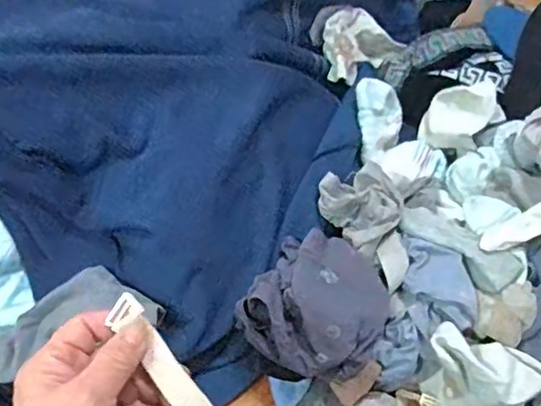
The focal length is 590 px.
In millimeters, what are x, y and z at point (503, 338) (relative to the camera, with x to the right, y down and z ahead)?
(234, 136, 569)

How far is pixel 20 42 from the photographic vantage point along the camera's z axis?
578mm

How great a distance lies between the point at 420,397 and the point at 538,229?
210mm

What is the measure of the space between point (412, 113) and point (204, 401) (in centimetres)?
53.8

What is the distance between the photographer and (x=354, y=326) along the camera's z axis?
56.5cm

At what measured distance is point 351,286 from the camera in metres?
0.579

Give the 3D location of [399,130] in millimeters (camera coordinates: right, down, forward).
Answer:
(168, -92, 773)

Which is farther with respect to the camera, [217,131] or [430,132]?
[430,132]

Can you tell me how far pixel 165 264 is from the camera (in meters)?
0.598

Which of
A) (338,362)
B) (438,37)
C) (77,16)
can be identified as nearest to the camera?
(338,362)

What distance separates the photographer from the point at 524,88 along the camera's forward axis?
2.620 ft

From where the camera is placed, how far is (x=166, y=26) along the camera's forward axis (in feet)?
2.160

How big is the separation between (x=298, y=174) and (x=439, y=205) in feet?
0.635

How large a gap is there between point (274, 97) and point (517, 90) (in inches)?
13.72

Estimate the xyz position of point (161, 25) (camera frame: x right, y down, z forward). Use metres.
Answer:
(-0.112, -0.182, 0.657)

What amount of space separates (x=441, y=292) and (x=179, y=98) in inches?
13.13

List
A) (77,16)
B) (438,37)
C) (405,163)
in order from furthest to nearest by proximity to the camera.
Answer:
(438,37) > (405,163) > (77,16)

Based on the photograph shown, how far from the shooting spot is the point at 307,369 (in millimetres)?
559

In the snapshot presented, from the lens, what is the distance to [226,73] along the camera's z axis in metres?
0.663

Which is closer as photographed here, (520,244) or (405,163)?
(520,244)

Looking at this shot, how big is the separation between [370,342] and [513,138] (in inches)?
12.45

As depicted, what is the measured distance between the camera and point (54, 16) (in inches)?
23.87

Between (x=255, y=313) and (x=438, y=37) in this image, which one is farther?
(x=438, y=37)
